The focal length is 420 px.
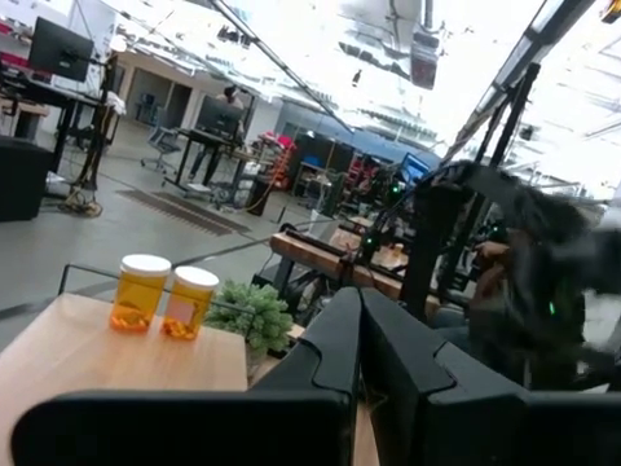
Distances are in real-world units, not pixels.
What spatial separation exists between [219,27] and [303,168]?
6.821 ft

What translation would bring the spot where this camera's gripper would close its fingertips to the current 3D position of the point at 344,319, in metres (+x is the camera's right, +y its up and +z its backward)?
(-0.008, 0.003, 0.026)

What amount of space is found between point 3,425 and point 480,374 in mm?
314

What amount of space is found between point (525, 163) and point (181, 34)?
456.6 cm

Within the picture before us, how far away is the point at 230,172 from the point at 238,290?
5.34 metres

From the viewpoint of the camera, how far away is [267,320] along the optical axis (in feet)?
2.13

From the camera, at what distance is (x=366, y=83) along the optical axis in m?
5.22

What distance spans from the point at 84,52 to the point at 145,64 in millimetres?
1951

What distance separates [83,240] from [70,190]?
0.92m

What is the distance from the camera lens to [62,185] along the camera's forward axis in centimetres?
395.0

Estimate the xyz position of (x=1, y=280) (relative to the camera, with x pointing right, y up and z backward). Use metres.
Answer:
(-1.723, -0.265, -2.386)

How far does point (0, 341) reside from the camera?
1.90 metres

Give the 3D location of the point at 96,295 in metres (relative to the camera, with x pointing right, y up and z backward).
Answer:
(-1.303, -0.383, -2.589)

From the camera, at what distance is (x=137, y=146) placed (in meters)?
5.91

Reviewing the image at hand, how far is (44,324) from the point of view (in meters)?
0.38

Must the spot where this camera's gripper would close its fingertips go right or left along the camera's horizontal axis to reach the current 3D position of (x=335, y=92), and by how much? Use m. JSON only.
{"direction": "right", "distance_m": 0.312}

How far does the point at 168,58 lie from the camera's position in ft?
18.25

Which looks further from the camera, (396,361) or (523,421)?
(396,361)

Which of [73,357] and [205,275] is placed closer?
[73,357]

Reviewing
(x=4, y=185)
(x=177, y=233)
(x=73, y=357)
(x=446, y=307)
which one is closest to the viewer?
(x=73, y=357)

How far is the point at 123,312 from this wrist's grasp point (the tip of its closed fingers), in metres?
0.37

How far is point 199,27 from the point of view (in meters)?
5.41

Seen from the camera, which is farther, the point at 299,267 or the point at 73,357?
the point at 299,267

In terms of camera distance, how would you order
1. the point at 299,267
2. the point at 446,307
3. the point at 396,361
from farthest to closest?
the point at 299,267 → the point at 446,307 → the point at 396,361

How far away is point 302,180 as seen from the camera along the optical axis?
5.54 m

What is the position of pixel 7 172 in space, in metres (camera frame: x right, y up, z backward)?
(-2.139, 0.424, -3.018)

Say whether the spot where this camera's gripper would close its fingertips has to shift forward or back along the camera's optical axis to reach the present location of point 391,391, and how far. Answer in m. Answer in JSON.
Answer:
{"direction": "back", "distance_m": 0.035}
